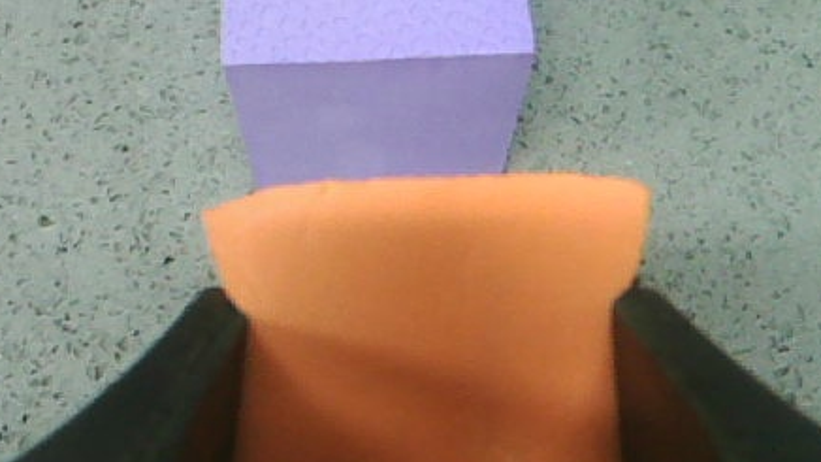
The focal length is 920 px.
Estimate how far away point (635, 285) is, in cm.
11.5
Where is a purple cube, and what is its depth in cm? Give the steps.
Location: (377, 38)
Endpoints: (225, 7), (527, 1)
Size in pixels = √((527 - 225)² + (7 - 1)²) = 302 px
Physical size ≈ 5.9 cm
Distance = focal length · physical size / size in pixels = 920 · 5.9 / 302 = 18.0 cm
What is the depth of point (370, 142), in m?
0.204
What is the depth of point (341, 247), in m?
0.110
